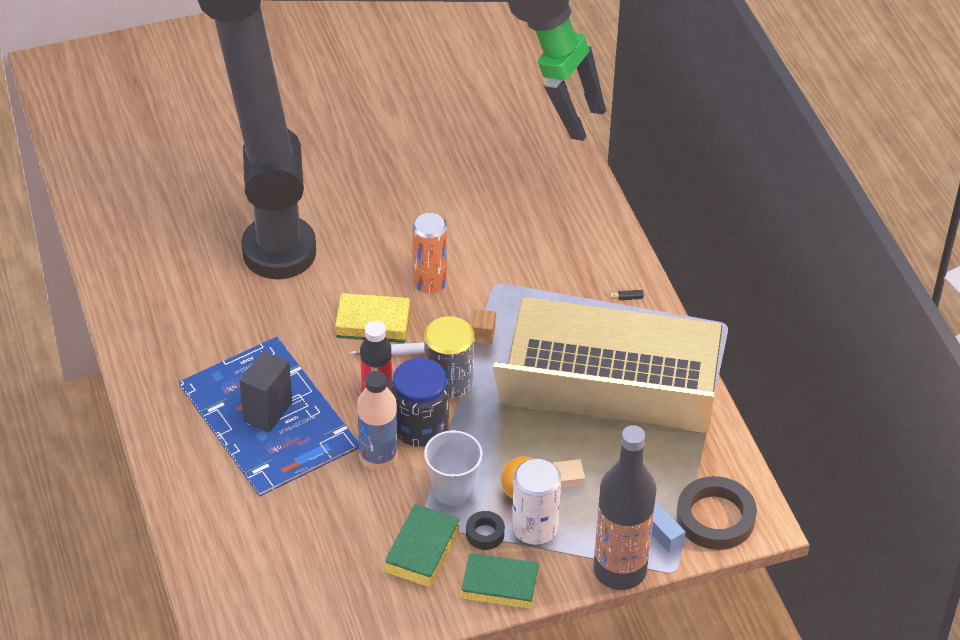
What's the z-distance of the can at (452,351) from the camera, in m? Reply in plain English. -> About 3.36 metres.
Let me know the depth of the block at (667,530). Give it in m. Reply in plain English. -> Estimated at 3.24 metres.
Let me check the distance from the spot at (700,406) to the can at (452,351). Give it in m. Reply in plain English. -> They're about 0.37 metres apart.
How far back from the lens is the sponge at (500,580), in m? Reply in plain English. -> Somewhere near 3.19 metres.
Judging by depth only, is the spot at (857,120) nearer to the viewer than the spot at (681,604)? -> no
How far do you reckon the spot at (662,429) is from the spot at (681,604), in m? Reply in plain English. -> Roughly 0.93 metres in a straight line.
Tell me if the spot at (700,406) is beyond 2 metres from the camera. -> yes
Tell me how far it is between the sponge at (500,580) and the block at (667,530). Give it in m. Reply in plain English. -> My estimate is 0.25 metres.
